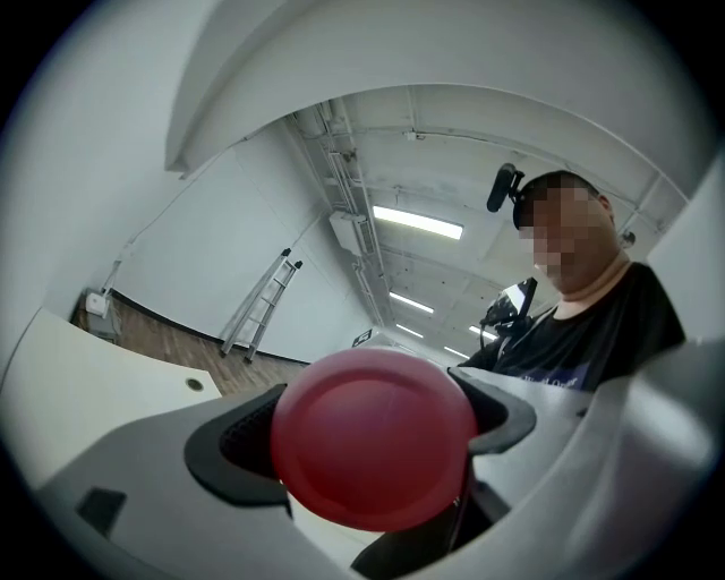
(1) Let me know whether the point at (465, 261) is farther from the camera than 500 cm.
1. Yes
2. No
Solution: 2
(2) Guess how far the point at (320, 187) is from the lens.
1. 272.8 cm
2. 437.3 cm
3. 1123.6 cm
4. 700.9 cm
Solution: 1
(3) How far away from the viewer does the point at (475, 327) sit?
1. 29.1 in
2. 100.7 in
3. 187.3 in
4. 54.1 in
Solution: 3
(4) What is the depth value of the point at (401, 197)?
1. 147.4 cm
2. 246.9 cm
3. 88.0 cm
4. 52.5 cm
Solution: 2
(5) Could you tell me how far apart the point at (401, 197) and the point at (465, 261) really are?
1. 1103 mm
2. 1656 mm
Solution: 2
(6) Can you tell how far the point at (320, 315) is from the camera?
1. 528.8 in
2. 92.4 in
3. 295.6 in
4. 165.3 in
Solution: 4
